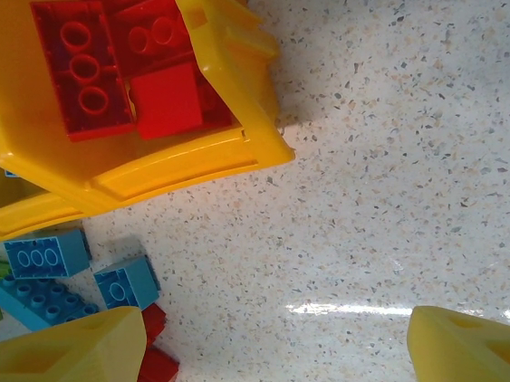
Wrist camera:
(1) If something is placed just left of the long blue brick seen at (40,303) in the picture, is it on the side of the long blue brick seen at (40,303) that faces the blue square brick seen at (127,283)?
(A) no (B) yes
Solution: (A)
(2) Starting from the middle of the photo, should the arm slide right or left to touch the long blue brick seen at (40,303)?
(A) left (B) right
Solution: (A)
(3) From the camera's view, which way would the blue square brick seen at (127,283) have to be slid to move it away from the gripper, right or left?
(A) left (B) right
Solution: (A)
